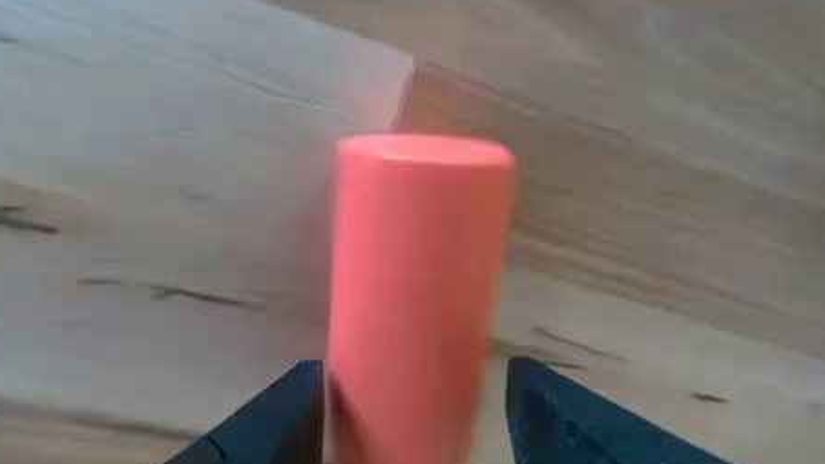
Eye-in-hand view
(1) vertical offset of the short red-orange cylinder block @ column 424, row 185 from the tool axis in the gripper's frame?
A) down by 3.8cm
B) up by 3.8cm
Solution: B)
